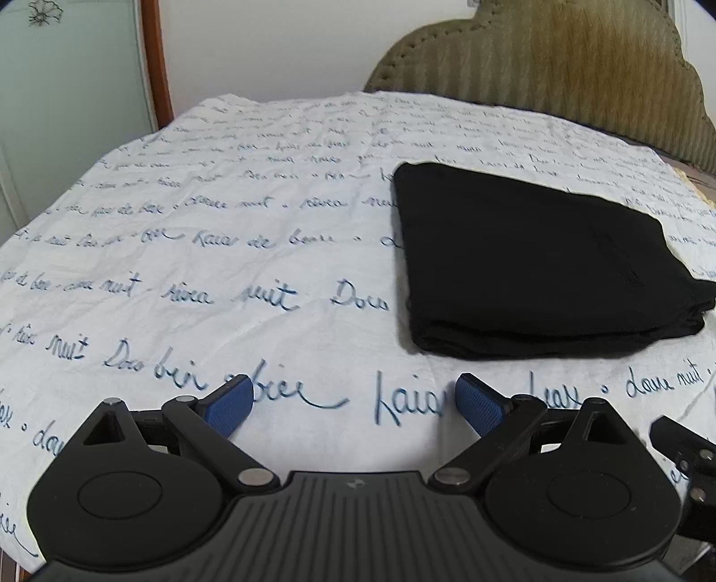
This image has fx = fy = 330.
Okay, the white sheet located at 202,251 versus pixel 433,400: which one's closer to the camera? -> pixel 433,400
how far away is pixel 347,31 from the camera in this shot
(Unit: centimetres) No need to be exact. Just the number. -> 88
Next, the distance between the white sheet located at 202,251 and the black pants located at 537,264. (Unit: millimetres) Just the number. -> 246
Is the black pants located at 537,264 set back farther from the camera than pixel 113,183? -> no
